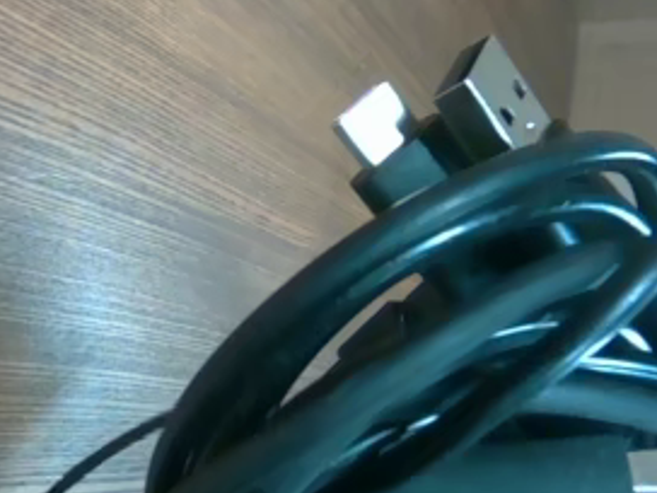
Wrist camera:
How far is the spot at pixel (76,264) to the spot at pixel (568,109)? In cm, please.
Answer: 82.2
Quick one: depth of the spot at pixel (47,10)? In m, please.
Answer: 0.272
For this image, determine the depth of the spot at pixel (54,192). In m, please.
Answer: 0.279
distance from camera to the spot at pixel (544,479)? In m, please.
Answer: 0.094
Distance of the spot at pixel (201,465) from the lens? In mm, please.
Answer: 84
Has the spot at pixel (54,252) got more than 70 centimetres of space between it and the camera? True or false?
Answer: false
